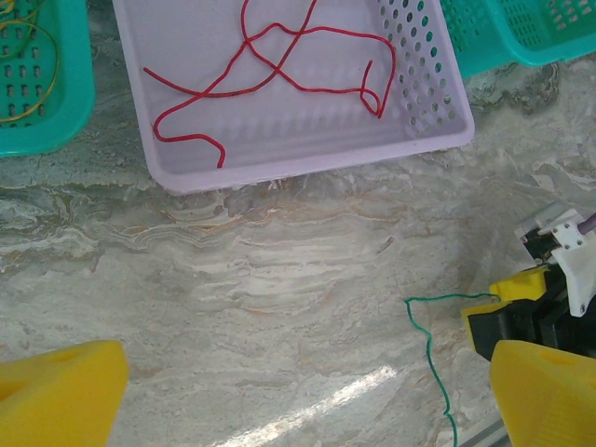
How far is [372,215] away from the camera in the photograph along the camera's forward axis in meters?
0.351

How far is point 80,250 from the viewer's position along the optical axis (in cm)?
26.7

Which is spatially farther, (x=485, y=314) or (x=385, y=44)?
(x=385, y=44)

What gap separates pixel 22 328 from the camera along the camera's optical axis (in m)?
0.249

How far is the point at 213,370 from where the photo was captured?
28.5 cm

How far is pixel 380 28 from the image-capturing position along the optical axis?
0.371 meters

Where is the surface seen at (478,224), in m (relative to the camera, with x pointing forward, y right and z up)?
(0.392, 0.189, -0.001)

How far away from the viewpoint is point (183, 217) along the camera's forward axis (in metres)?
0.295

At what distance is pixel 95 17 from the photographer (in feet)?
0.968

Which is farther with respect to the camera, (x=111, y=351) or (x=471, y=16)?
(x=471, y=16)

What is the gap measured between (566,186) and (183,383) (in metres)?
0.479

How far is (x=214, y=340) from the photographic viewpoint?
28.9 centimetres

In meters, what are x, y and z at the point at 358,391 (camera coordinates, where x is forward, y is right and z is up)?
(0.321, 0.049, -0.148)

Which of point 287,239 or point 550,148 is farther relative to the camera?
point 550,148

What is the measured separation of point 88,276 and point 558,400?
286 millimetres

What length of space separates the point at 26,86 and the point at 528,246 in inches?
15.80

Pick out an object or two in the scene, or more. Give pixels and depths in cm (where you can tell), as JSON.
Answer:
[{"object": "thin red cable", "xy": [279, 65]}, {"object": "pale purple plastic basket", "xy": [307, 163], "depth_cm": 24.7}, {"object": "thin yellow-orange cable", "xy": [55, 73]}, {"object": "teal plastic basket", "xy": [64, 121], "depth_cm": 18.1}]

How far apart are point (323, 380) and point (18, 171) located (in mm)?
287
